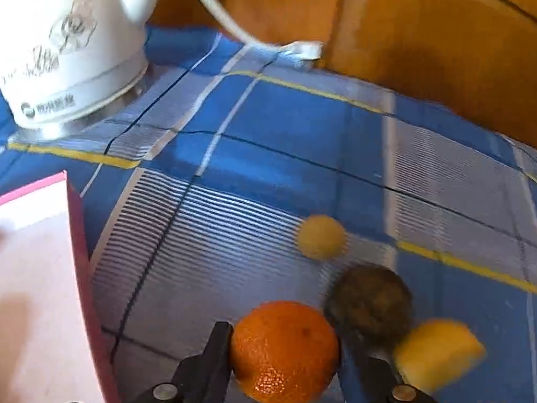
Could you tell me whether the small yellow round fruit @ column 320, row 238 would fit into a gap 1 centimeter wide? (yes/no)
no
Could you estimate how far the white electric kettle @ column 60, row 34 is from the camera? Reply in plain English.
In this image, the depth of the white electric kettle @ column 60, row 34 is roughly 15 centimeters.
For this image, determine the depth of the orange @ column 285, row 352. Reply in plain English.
The camera is separated from the orange @ column 285, row 352 by 9 centimeters.
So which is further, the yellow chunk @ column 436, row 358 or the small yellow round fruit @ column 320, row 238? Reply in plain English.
Of the yellow chunk @ column 436, row 358 and the small yellow round fruit @ column 320, row 238, the one with the larger depth is the small yellow round fruit.
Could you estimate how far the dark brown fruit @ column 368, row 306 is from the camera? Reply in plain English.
Measured from the camera, the dark brown fruit @ column 368, row 306 is 15 centimeters away.
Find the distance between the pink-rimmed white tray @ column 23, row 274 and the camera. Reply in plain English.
Looking through the camera, the pink-rimmed white tray @ column 23, row 274 is about 15 centimeters away.
